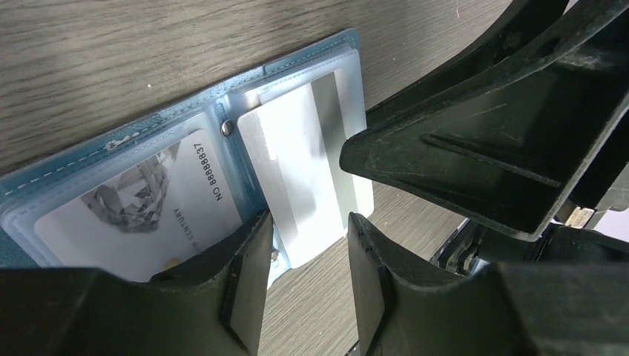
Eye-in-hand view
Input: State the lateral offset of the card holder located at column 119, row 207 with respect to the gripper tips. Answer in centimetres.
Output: 6.0 centimeters to the left.
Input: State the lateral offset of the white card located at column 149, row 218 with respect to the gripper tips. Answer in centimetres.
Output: 5.5 centimeters to the left.
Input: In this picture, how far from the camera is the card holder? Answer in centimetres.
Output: 10.3 centimeters.
